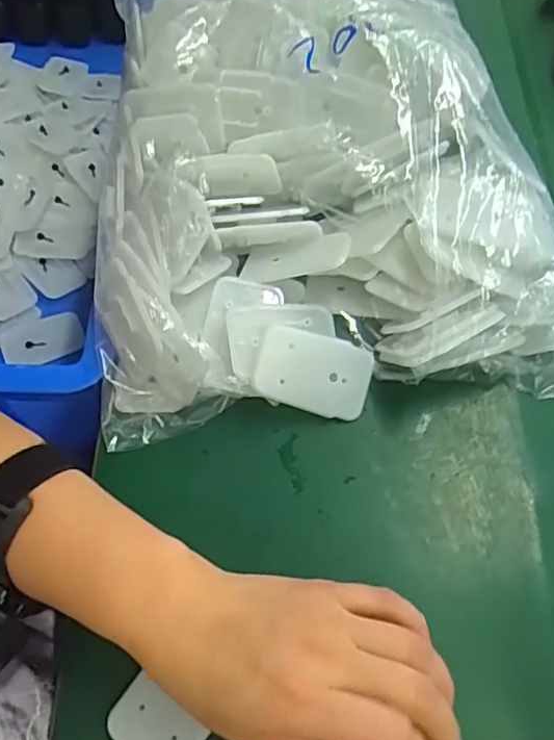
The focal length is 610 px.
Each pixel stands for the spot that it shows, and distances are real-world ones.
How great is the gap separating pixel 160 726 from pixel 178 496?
0.375 ft

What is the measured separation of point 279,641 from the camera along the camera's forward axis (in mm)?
242

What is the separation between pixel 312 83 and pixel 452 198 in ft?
0.370

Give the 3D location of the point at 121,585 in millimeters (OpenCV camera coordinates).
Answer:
(-68, 94, 259)

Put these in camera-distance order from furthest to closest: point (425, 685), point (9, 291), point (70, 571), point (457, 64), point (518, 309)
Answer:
point (9, 291) > point (457, 64) > point (518, 309) > point (70, 571) > point (425, 685)

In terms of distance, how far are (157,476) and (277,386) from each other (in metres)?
0.085

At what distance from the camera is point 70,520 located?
0.272 m

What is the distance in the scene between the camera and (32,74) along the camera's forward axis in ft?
2.163

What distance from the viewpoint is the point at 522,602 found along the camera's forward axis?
0.300 metres

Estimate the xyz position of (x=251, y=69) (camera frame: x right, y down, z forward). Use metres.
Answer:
(-0.016, -0.187, 0.392)

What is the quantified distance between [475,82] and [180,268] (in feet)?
0.724

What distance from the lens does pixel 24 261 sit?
56.3 cm

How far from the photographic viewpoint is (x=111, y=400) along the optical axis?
36.5 centimetres

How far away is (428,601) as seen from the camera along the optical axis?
0.307m

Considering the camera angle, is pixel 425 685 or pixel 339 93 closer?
pixel 425 685

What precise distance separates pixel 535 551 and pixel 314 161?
0.262 metres

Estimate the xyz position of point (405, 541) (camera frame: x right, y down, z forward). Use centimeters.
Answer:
(6.9, 9.3, 32.2)

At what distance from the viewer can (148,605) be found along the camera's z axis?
0.840ft

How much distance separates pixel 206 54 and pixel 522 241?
0.733 ft

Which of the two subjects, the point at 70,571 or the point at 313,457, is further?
the point at 313,457

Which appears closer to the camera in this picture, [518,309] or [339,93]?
[518,309]

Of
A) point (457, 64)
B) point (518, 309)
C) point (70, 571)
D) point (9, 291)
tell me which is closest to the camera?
point (70, 571)

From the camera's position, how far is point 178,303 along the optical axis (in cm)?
37.0
